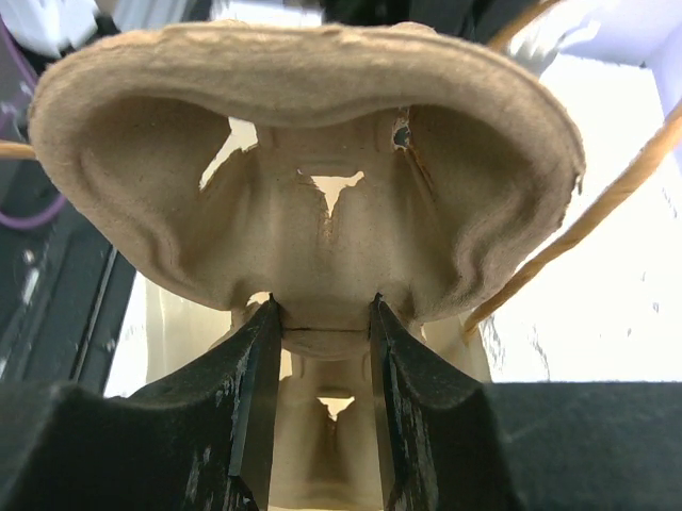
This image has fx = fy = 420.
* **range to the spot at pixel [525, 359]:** 477mm
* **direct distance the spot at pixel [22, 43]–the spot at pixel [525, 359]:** 598mm
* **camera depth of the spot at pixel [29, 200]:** 469mm
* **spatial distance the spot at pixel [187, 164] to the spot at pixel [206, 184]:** 13mm
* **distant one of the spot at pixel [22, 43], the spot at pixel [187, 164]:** the spot at pixel [22, 43]
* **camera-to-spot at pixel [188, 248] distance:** 119mm
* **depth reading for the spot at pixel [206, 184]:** 120mm
